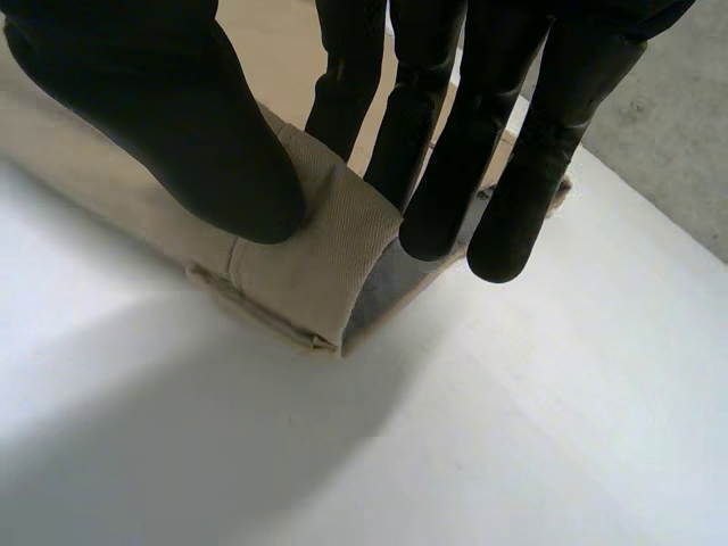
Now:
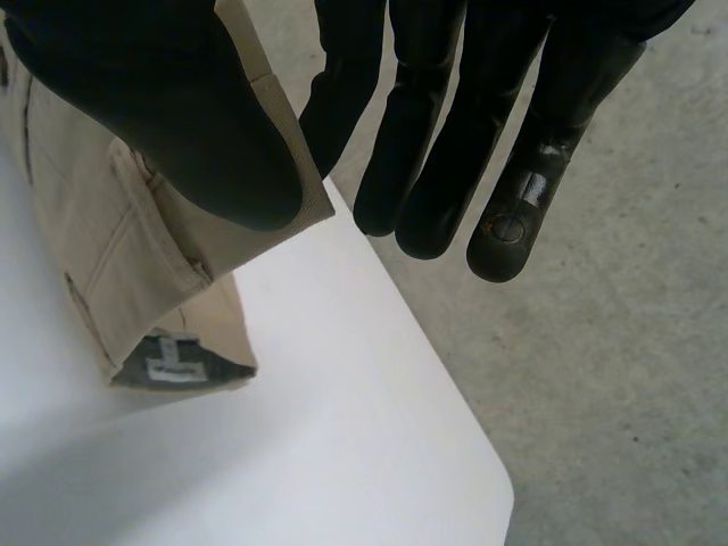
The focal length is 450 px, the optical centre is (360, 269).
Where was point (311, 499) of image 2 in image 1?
[703, 444]
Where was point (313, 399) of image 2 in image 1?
[623, 308]
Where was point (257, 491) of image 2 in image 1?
[642, 443]
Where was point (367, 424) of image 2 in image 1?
[692, 332]
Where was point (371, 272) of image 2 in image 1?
[582, 158]
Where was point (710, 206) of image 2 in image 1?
out of view
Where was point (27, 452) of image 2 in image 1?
[359, 433]
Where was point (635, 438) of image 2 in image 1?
out of view
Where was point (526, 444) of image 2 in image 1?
out of view
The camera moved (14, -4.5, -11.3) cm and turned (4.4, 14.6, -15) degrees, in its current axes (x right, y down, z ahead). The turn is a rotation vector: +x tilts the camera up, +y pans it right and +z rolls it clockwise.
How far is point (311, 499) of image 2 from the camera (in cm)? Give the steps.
Same point in image 1: (703, 444)
Lens distortion: small
Corrected for the turn = (703, 444) rotated by (-4.4, -14.6, 15) degrees = (506, 521)
Disparity in x = 506 - 311 = 195 px
Pixels from centre = 506 - 360 = 146 px
Depth = (focal length × move right - pixels from centre × move ahead) / disparity = (450 × 14 - 146 × (-11.3)) / 195 = (6300 - (-1649.8)) / 195 = 7949.8 / 195 = 40.8 cm
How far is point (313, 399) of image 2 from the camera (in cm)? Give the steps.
Same point in image 1: (623, 308)
Lens distortion: small
Corrected for the turn = (623, 308) rotated by (-4.4, -14.6, 15) degrees = (469, 384)
Disparity in x = 469 - 313 = 156 px
Pixels from centre = 469 - 360 = 109 px
Depth = (focal length × move right - pixels from centre × move ahead) / disparity = (450 × 14 - 109 × (-11.3)) / 156 = (6300 - (-1231.7)) / 156 = 7531.7 / 156 = 48.3 cm
